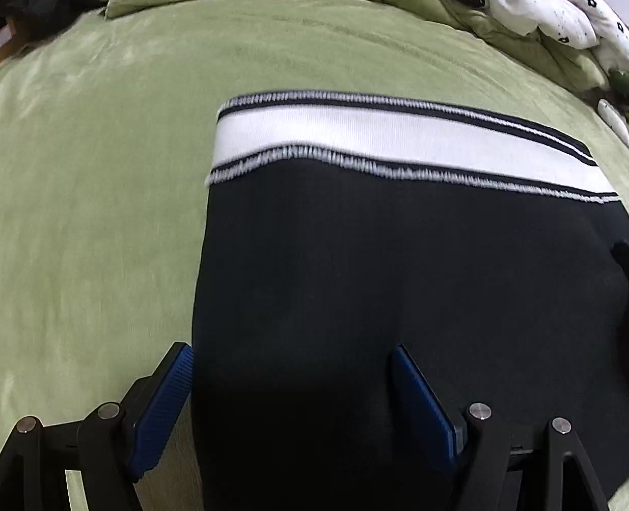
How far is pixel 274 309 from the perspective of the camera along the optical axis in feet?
0.369

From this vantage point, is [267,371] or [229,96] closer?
[267,371]

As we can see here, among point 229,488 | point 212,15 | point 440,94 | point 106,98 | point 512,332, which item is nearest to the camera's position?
point 229,488

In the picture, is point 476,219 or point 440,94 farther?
point 440,94

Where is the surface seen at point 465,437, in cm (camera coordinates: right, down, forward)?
(4.0, 4.6, 6.4)

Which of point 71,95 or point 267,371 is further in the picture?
point 71,95

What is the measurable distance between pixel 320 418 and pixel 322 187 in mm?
91

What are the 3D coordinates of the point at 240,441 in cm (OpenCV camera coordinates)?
(-2.6, 6.6, 9.6)

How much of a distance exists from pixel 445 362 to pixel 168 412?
10.5cm

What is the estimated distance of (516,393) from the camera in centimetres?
11.0

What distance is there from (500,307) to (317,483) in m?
0.107

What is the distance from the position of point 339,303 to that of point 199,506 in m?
0.107

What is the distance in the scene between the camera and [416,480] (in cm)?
9.2

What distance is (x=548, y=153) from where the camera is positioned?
0.156m

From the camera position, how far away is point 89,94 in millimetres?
236

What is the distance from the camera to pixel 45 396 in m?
0.104

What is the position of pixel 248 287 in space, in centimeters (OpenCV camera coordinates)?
(-2.5, 1.2, 11.8)

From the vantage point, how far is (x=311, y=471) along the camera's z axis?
0.092 meters

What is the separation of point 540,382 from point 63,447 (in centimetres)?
18.3

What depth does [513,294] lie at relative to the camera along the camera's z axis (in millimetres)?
127

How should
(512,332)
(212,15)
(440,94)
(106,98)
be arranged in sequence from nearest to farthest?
(512,332) < (106,98) < (440,94) < (212,15)

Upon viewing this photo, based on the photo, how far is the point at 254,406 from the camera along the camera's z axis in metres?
0.101

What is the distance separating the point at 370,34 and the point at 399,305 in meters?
0.403
